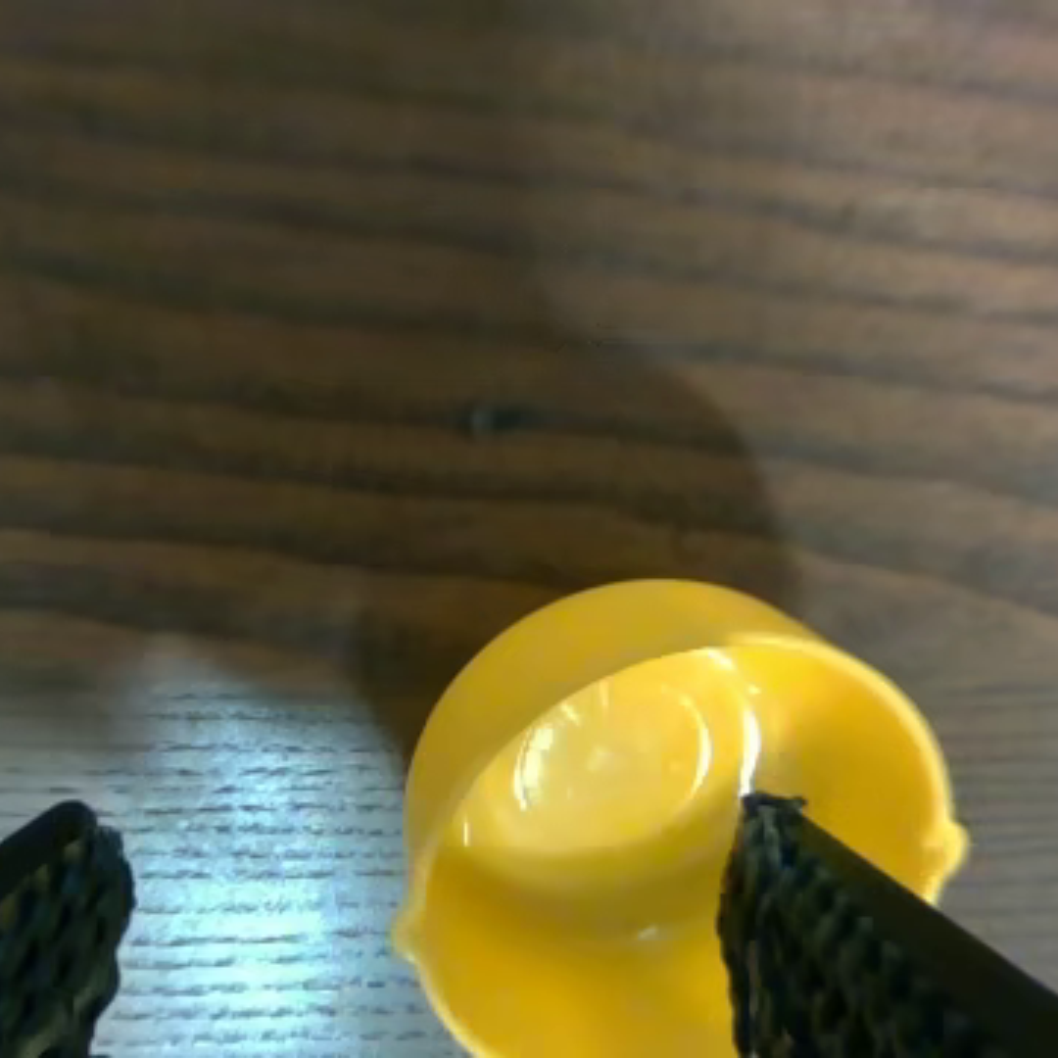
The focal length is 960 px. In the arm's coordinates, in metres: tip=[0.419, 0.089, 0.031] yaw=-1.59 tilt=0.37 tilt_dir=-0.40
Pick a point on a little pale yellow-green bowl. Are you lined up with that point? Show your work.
Little pale yellow-green bowl: pixel (656, 700)
Spot straight below the gripper: (404, 801)
Error right in the image: about 0.035 m
Error up in the image: about 0.009 m
Image right, in the arm's axes = (cos(yaw), sin(yaw)) = (cos(-1.59), sin(-1.59)) = (-0.019, -1.000)
Image up, in the arm's axes = (-sin(yaw), cos(yaw)) = (1.000, -0.019)
Move = error right * image right + error up * image up = 0.035 * (-0.019, -1.000) + 0.009 * (1.000, -0.019) = (0.008, -0.035) m
Goal = tip + move = (0.419, 0.089) + (0.008, -0.035) = (0.427, 0.054) m
Distance to move = sqrt(0.008^2 + (-0.035)^2) = 0.036 m
Lined up (within 0.02 m)? 0.036 >= 0.02, so no
